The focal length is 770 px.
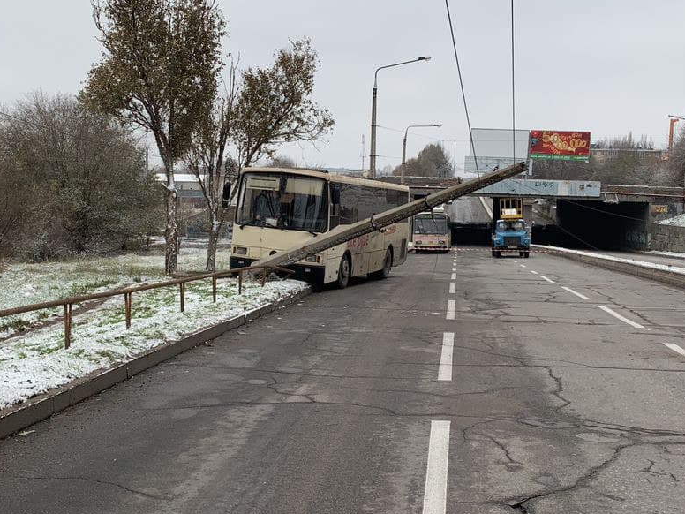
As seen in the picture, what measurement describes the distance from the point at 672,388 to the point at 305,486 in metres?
4.92

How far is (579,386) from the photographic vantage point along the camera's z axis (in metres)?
8.41

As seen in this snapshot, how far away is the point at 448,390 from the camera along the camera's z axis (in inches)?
321

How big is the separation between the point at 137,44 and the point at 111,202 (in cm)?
1827

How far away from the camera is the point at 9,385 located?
6980 millimetres

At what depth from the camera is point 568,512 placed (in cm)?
465

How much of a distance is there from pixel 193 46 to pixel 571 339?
14523 mm

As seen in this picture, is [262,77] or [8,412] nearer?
[8,412]

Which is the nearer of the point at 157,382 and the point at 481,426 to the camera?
the point at 481,426

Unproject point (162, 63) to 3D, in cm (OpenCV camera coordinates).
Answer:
(-495, -534, 2106)

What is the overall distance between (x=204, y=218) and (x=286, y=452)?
52.2 metres

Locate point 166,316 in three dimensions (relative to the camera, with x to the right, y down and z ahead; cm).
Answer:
(-282, 95, 1237)

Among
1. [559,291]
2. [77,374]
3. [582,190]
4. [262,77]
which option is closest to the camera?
[77,374]

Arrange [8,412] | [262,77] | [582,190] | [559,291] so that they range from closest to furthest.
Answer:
[8,412] < [559,291] < [262,77] < [582,190]

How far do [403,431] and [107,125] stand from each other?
35345 mm

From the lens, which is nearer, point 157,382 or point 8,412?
point 8,412

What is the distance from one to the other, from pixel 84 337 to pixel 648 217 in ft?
205

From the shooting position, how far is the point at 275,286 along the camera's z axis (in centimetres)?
1832

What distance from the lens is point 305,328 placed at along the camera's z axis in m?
13.0

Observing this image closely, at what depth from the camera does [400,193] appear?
84.8ft

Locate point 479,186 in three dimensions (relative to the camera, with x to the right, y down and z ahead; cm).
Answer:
(413, -212, 2328)

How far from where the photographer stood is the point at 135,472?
540cm

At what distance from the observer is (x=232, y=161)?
28.2 meters
